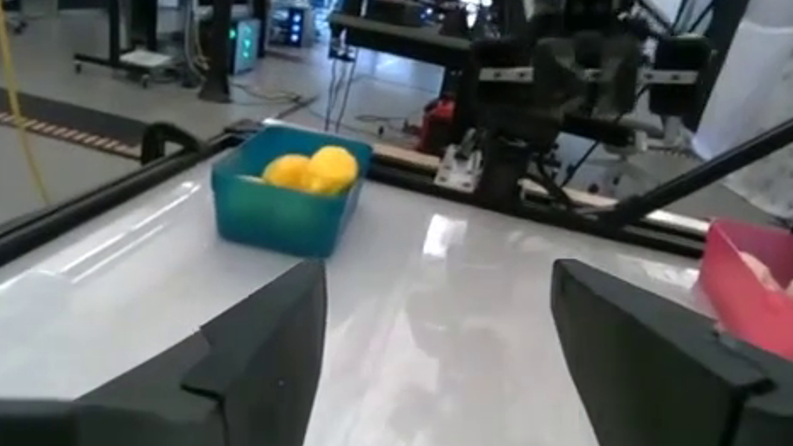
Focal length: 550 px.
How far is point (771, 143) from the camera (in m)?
0.610
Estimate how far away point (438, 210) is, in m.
0.673
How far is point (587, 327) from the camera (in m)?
0.090
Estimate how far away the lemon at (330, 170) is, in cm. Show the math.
Real size ~ 5.0 cm
Endpoints: (305, 170), (358, 170)
Apparent size = 358 - 305 = 53 px
Depth = focal length * real size / apparent size = 550 * 5.0 / 53 = 51.9 cm
